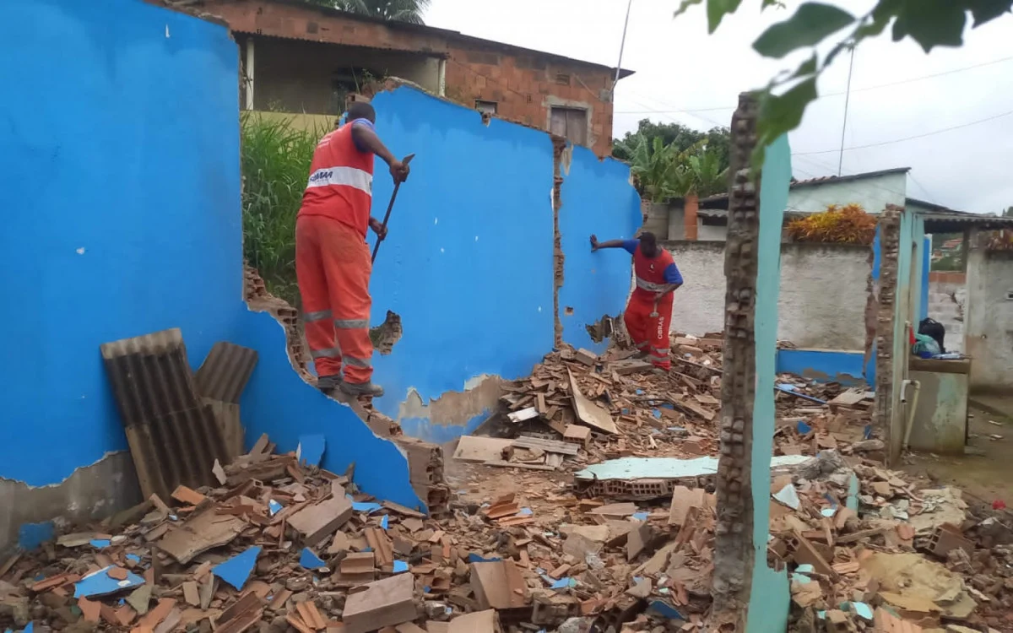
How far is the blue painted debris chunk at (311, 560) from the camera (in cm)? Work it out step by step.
Endpoints: (301, 549), (325, 567)
Physical span ≈ 15.4 cm
Apparent span = √((325 − 301)² + (567 − 549)²) = 30 px
Focal length ≈ 740 px
Depth = focal length × physical span ÷ apparent span = 740 × 15.4 ÷ 30 = 379.9 cm
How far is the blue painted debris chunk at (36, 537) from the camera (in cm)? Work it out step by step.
Endpoints: (18, 538), (56, 532)
Physical span ≈ 19.3 cm
Apparent span = √((56 − 18)² + (538 − 532)²) = 38 px
Depth = focal length × physical span ÷ apparent span = 740 × 19.3 ÷ 38 = 375.8 cm
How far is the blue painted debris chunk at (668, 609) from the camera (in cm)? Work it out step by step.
Endpoints: (649, 602), (684, 619)
Physical span ≈ 19.2 cm
Apparent span = √((684 − 649)² + (619 − 602)²) = 39 px
Depth = focal length × physical span ÷ apparent span = 740 × 19.2 ÷ 39 = 364.3 cm
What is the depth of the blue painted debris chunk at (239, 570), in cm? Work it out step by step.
Endpoints: (259, 546), (233, 587)
Physical span ≈ 24.5 cm
Apparent span = √((259 − 233)² + (587 − 546)²) = 49 px
Depth = focal length × physical span ÷ apparent span = 740 × 24.5 ÷ 49 = 370.0 cm
